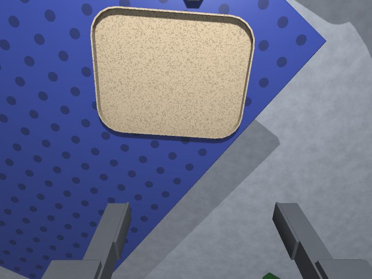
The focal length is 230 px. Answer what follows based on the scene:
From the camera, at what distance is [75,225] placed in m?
0.559

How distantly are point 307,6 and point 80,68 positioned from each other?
1.048 metres

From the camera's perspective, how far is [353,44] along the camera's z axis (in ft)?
3.529

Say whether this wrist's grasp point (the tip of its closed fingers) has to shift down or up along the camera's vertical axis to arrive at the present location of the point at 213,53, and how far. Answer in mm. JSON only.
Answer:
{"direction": "up", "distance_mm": 190}

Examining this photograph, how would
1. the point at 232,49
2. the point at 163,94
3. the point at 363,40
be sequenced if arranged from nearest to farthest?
the point at 232,49, the point at 163,94, the point at 363,40

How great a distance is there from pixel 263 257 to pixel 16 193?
161.7 cm

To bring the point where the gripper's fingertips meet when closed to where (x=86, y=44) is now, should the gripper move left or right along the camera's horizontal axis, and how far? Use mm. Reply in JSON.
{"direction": "left", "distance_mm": 180}

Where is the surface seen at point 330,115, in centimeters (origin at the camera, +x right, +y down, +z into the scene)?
(75.8, -12.3, 121.5)

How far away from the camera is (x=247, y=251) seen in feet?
5.302

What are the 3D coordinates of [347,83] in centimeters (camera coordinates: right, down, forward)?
(80.0, -27.8, 114.7)

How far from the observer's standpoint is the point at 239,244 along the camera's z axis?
158.7 centimetres

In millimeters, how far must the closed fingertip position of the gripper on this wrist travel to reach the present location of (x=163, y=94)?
316

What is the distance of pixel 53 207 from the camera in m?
0.537

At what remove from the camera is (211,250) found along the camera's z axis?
161.3cm

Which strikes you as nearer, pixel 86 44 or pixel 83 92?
pixel 86 44

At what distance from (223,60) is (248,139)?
0.925m

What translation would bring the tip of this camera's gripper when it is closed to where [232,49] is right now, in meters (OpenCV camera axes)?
(0.069, -0.197, 0.253)

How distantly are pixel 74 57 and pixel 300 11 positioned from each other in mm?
1026

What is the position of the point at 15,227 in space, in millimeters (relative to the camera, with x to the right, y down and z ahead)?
(-414, 214, 563)

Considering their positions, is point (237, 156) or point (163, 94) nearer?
point (163, 94)

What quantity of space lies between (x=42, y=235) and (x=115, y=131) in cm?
34.9

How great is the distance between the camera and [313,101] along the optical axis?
1.186 metres

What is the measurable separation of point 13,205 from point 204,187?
39.96 inches

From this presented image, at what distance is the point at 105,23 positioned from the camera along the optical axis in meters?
0.380

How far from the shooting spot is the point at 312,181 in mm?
1378

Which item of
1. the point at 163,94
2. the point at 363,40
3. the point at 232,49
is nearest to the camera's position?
the point at 232,49

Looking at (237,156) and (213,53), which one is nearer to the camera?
(213,53)
